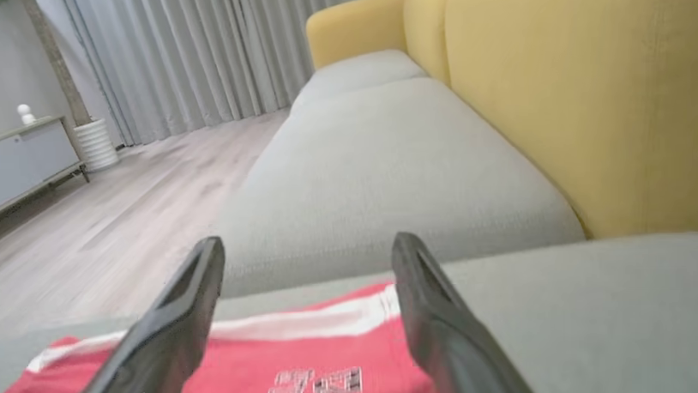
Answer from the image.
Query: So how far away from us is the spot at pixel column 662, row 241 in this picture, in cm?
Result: About 41.2 cm.
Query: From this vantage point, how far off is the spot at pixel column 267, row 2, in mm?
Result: 3417 mm.
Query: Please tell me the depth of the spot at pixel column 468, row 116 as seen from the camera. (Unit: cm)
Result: 95.2 cm from the camera.
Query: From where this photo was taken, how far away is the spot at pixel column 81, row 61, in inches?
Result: Maybe 136.1 in.
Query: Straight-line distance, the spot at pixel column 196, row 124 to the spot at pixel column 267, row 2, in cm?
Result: Around 123.2 cm.
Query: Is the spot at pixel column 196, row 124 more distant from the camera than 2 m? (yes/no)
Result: Yes.
